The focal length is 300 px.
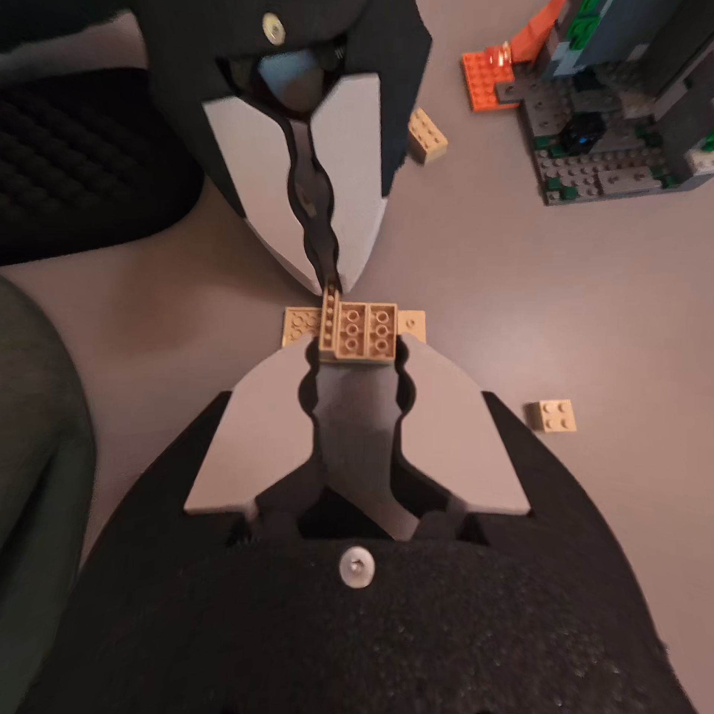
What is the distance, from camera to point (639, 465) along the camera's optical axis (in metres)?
0.159

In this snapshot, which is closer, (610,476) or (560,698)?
(560,698)

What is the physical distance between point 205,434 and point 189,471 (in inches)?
0.44

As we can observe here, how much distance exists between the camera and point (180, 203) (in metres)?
0.192

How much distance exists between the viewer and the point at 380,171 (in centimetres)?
12.4

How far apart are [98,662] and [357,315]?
0.478 feet

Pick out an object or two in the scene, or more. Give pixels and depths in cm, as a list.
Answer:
- orange plate (484, 81): 21.0 cm
- black cushion (77, 162): 18.6 cm
- assembly (364, 332): 16.4 cm

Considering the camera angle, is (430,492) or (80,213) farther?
(80,213)

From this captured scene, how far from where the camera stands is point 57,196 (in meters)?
0.182

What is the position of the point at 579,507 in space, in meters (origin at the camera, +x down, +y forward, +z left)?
(0.031, 0.062, -0.046)

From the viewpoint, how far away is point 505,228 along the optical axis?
0.191m

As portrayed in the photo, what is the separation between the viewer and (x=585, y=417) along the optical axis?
165 mm

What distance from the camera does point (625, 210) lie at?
19.1 centimetres

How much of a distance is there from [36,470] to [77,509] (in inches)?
1.22

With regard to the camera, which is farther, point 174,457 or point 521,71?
point 521,71

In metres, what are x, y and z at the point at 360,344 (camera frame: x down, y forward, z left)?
(-0.007, 0.166, -0.002)

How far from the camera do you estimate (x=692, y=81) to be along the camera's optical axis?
0.175m
